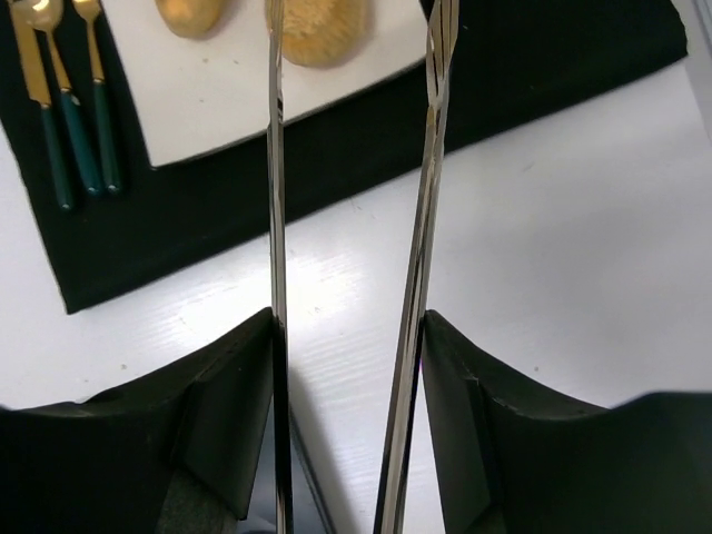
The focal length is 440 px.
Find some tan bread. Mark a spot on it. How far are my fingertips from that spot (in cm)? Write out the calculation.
Where the fingertips would meet: at (348, 320), depth ≈ 14.9 cm
Tan bread: at (323, 28), depth ≈ 26.0 cm
Ahead = object depth − fingertip depth = 26.0 − 14.9 = 11.1 cm
Right of the fingertips ≈ -2.0 cm
Down from the fingertips ≈ -16.0 cm
Total distance = √(ahead² + right² + down²) = √(11.1² + (-2.0)² + (-16.0)²) = 19.6 cm
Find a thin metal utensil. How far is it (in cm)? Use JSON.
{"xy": [438, 105], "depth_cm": 28.1}
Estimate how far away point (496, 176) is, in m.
0.295
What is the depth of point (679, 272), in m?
0.281
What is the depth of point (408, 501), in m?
0.311
